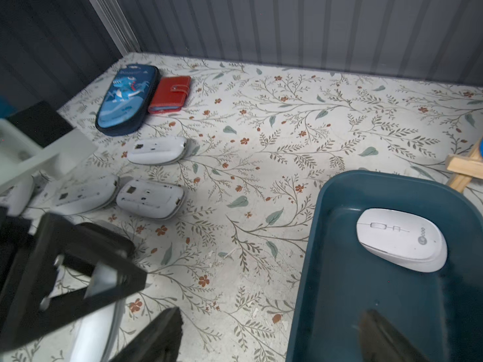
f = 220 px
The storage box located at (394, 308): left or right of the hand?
right
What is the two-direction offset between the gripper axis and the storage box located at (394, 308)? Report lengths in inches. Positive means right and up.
[5.2, -4.9]
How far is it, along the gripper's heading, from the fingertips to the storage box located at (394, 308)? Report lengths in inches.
4.0
